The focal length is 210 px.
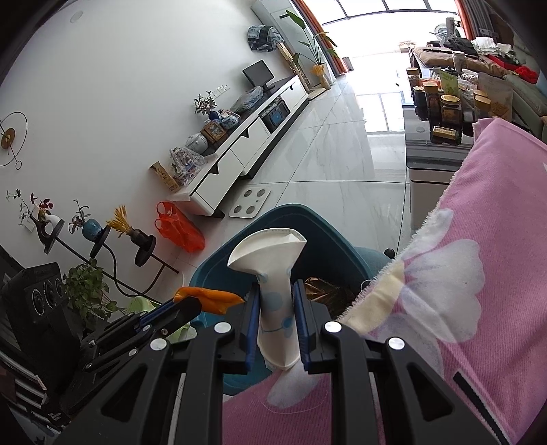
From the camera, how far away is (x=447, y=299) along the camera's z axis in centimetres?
7.7

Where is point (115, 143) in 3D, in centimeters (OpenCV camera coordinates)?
(-114.3, -66.3, 106.0)

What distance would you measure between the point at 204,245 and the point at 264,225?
1.29 meters

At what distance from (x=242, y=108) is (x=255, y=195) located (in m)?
0.95

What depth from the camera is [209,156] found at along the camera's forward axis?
141.4 centimetres

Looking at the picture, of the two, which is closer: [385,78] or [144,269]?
[144,269]

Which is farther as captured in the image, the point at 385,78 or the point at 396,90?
the point at 385,78

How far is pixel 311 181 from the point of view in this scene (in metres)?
1.29

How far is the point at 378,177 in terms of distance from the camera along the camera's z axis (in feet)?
3.47

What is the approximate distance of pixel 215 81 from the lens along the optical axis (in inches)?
61.02

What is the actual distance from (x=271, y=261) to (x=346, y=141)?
1558mm

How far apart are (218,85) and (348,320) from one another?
2.19 metres

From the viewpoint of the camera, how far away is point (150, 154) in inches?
50.82

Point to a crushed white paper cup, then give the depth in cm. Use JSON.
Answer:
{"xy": [272, 264], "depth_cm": 11.1}

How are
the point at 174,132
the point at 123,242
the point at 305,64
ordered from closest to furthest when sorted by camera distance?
1. the point at 123,242
2. the point at 174,132
3. the point at 305,64

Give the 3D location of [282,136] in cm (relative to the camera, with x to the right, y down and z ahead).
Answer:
(6.6, -97.4, 188.1)

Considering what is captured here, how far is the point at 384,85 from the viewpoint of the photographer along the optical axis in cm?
169.3

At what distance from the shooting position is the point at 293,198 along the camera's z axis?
1.29 metres
